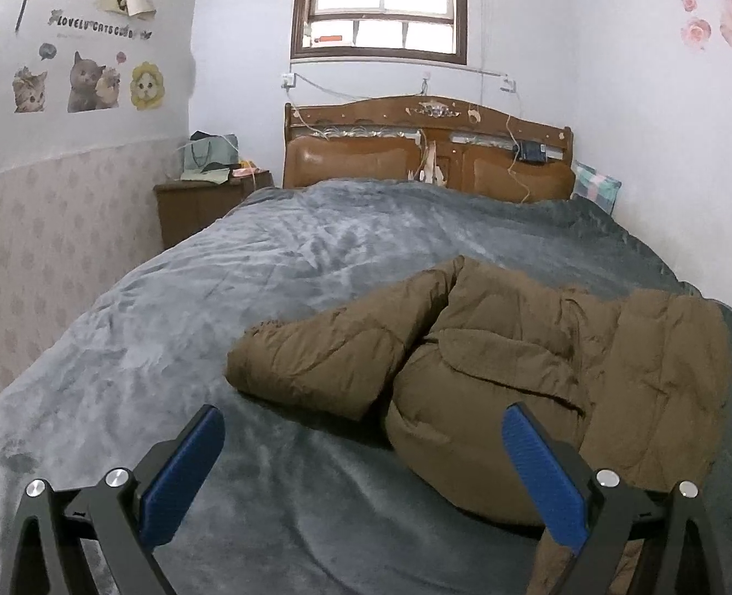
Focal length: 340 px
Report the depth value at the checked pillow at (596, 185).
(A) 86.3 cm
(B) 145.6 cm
(B) 145.6 cm
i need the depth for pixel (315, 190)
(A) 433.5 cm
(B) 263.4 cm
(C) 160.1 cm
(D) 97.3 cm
(C) 160.1 cm
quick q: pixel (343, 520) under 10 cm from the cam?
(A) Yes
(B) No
(B) No
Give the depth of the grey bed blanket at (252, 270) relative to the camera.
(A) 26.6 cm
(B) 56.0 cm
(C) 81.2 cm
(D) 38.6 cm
(C) 81.2 cm
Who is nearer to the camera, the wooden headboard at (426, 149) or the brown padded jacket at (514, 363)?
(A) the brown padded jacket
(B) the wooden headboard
(A) the brown padded jacket
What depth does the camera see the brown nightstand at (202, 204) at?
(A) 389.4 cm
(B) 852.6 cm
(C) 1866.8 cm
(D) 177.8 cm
(D) 177.8 cm
